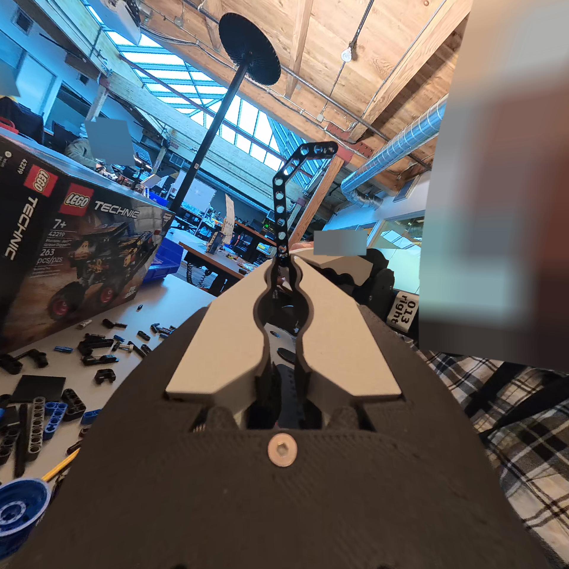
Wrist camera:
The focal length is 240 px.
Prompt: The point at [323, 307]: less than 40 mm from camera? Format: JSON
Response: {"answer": false}

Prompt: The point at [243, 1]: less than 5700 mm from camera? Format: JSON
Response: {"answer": true}

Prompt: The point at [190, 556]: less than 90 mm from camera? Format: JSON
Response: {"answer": true}

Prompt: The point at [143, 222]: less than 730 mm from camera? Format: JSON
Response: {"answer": true}

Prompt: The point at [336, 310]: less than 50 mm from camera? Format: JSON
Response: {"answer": false}

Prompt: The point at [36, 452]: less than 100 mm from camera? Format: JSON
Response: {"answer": false}

